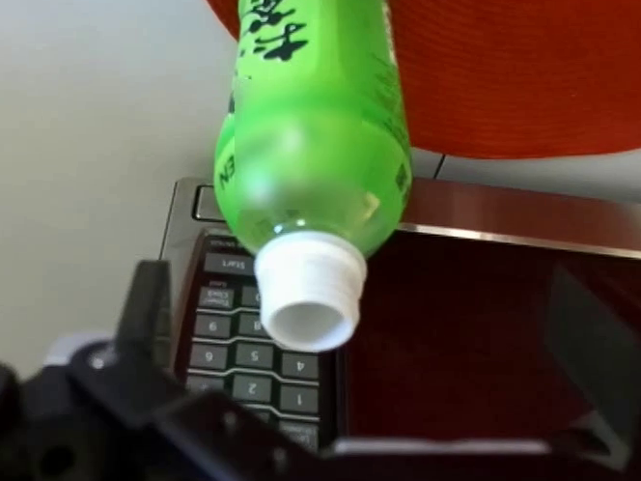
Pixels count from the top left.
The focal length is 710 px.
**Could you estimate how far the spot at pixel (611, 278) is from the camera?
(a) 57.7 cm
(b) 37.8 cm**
b

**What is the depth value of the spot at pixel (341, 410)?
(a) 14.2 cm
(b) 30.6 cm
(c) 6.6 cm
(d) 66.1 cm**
b

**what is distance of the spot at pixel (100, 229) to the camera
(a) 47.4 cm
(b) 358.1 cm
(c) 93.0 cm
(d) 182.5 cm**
a

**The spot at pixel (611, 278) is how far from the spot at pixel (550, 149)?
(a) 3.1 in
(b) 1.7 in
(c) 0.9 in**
a

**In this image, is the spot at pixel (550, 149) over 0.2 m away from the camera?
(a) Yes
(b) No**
a

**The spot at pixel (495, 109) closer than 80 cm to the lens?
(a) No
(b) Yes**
b

